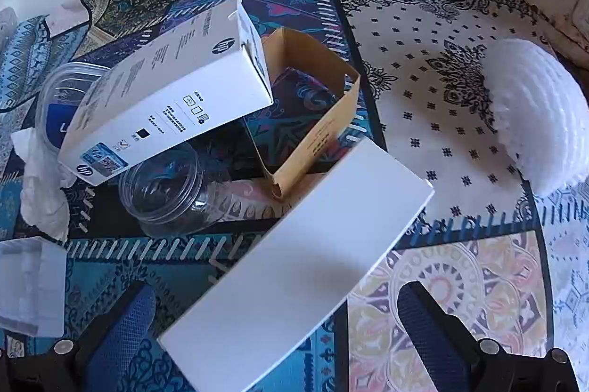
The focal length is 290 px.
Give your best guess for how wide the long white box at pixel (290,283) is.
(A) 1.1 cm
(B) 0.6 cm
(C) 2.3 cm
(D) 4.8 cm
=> D
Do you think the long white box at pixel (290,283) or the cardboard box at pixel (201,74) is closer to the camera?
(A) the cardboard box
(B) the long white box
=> A
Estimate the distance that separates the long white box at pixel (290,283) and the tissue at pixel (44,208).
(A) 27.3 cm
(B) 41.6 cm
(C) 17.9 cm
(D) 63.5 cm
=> C
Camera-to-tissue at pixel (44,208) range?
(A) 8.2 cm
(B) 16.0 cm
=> B
